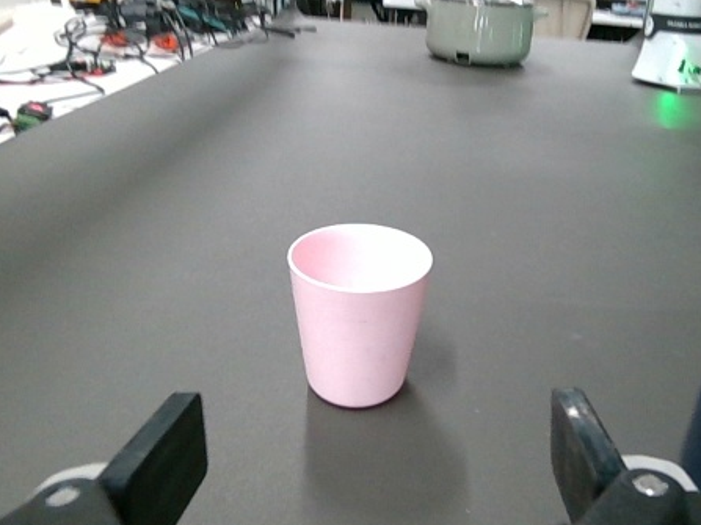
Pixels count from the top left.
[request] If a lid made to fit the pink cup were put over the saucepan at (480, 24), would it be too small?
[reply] yes
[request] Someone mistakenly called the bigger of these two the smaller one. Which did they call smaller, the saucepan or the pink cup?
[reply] the saucepan
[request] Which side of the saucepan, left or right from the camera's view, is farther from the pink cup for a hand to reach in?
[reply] right
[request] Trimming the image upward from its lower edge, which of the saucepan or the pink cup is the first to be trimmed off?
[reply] the pink cup
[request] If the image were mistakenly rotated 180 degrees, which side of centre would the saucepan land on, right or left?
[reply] left
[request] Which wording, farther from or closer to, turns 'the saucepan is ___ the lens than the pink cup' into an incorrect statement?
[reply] closer to
